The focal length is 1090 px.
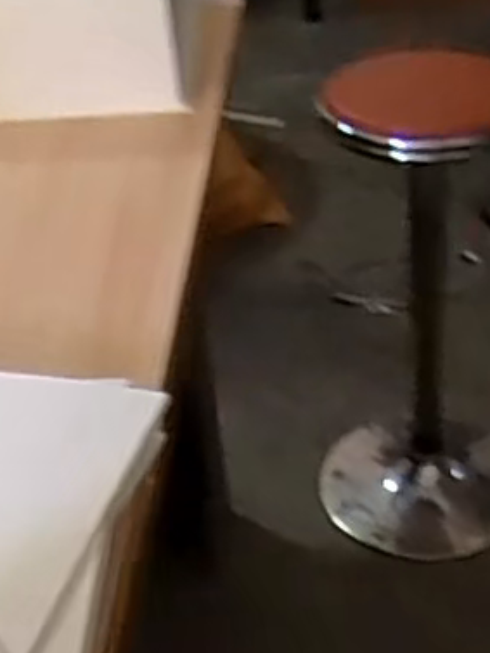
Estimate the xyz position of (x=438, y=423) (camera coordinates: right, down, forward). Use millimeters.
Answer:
(381, 190, 2107)

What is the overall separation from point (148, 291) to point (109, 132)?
324mm

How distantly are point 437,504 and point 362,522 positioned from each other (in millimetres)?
202

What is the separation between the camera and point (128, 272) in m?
1.135

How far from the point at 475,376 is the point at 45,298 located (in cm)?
130.3

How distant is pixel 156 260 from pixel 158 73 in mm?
734

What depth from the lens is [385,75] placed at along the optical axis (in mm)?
1707

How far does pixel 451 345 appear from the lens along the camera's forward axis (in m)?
2.236

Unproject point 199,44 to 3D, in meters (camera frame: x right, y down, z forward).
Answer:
(-0.068, -0.450, 1.798)

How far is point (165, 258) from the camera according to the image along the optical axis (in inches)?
45.30

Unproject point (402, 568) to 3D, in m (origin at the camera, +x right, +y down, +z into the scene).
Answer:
(0.278, 0.429, 1.884)

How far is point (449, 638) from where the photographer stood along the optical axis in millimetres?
1766

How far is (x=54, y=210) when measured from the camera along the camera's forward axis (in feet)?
3.904

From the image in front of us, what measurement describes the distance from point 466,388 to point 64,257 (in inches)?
48.54

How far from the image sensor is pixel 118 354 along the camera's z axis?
3.504ft

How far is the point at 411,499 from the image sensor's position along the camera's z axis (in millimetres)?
1967

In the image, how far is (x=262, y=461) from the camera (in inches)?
98.95
